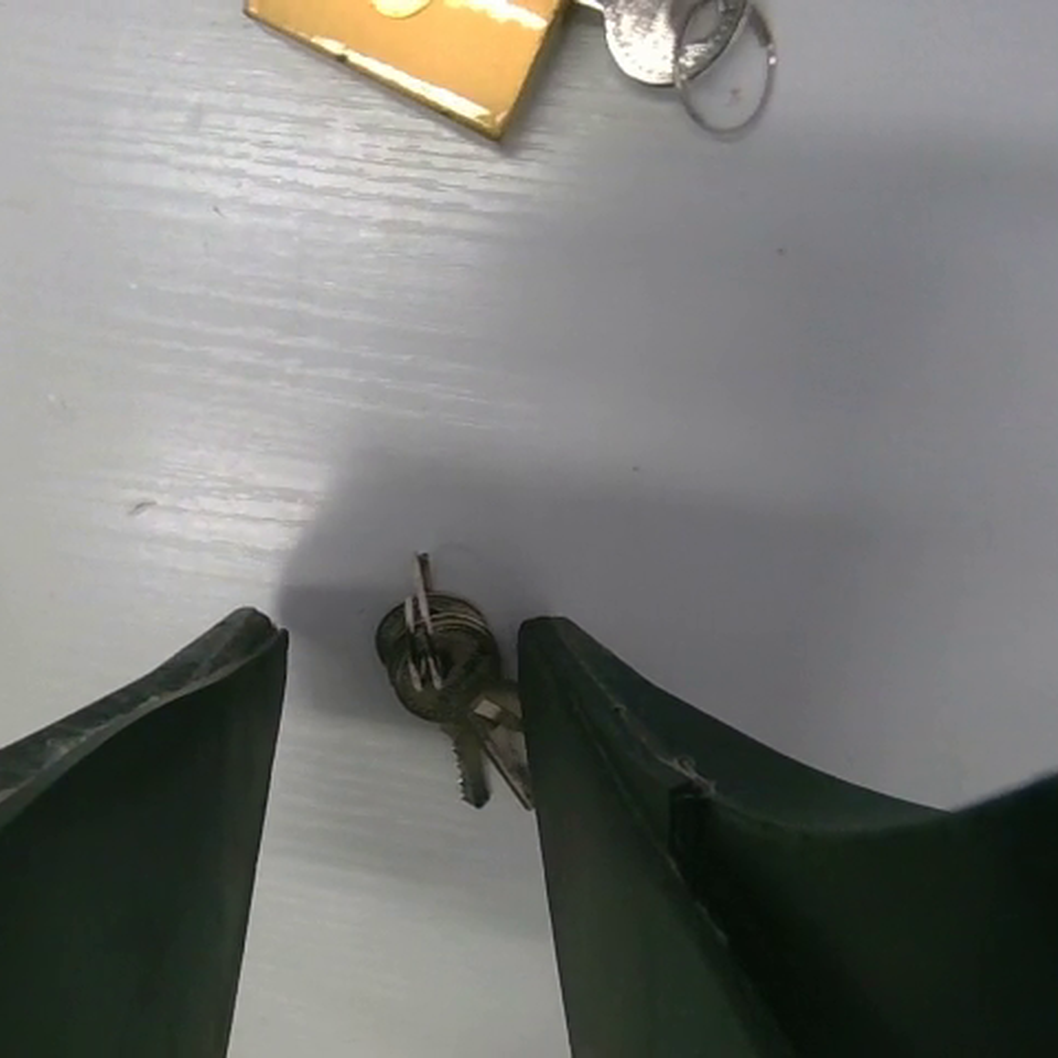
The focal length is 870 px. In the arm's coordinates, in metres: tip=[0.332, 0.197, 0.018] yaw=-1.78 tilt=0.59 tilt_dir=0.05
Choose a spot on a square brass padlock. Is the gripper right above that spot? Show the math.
Square brass padlock: at (461, 56)
Spot straight below the gripper: (406, 619)
Error right in the picture ≈ 0.009 m
Error up in the picture ≈ 0.087 m
Picture right, in the arm's axes = (cos(yaw), sin(yaw)) = (cos(-1.78), sin(-1.78)) = (-0.208, -0.978)
Picture up, in the arm's axes = (-sin(yaw), cos(yaw)) = (0.978, -0.208)
Move = error right × picture right + error up × picture up = 0.009 × (-0.208, -0.978) + 0.087 × (0.978, -0.208) = (0.083, -0.027) m
Target = tip + move = (0.332, 0.197) + (0.083, -0.027) = (0.415, 0.170) m
Distance to move = √(0.083² + (-0.027)²) = 0.087 m
Lined up (within 0.02 m)? 0.087 ≥ 0.02, so no
